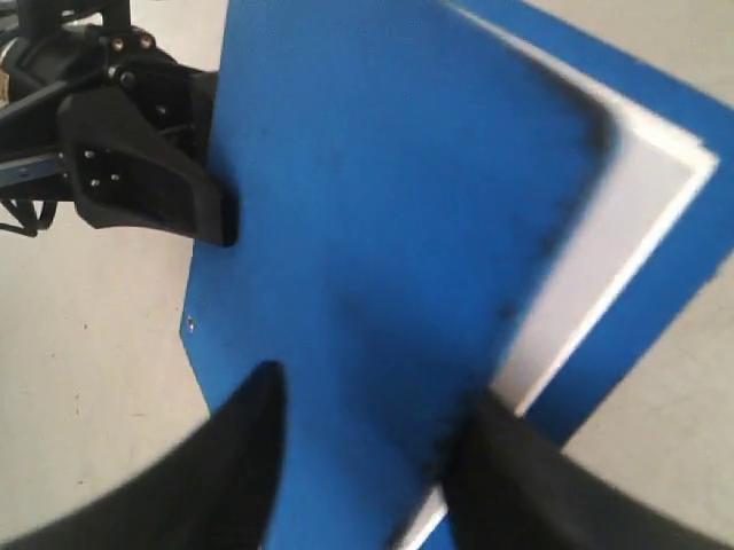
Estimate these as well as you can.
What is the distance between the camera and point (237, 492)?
3.2 in
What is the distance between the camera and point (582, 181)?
3.1 in
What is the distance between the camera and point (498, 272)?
3.5 in
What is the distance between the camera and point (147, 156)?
7.4 in
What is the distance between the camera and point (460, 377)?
3.8 in
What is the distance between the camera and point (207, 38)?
17.1 in
